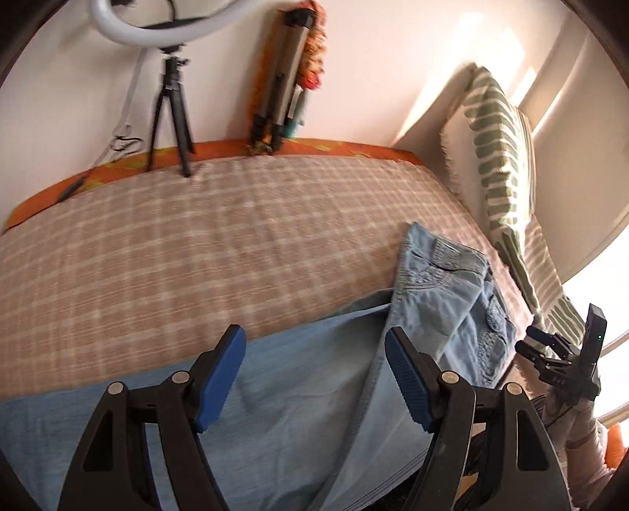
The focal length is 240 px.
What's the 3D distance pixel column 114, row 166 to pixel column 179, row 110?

roughly 20 cm

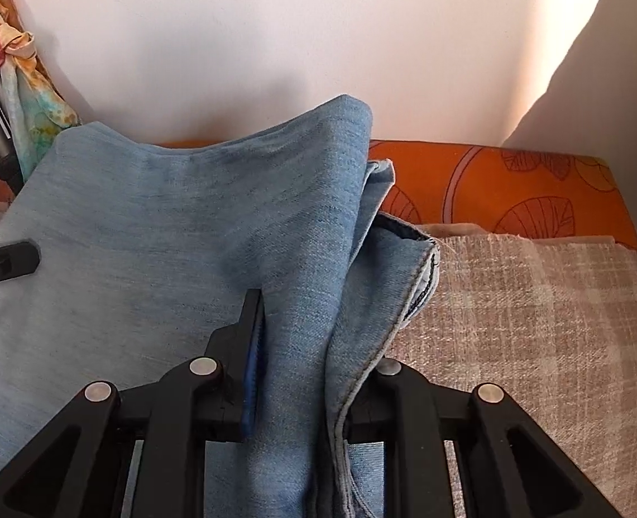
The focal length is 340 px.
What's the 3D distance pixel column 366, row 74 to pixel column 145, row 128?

roughly 19 cm

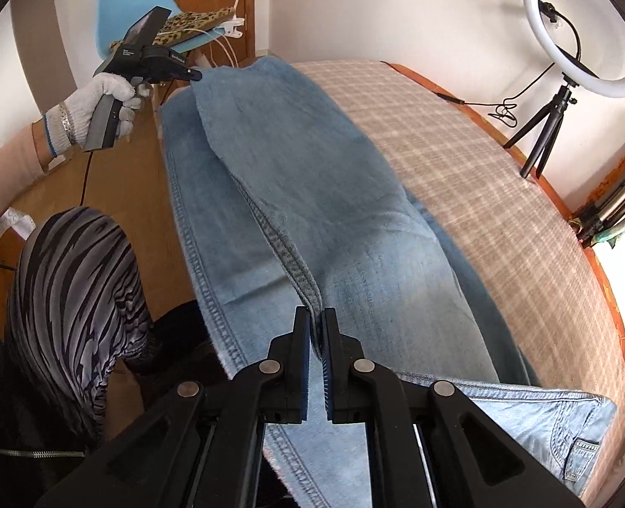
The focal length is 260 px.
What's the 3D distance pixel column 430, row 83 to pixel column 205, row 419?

roughly 72 cm

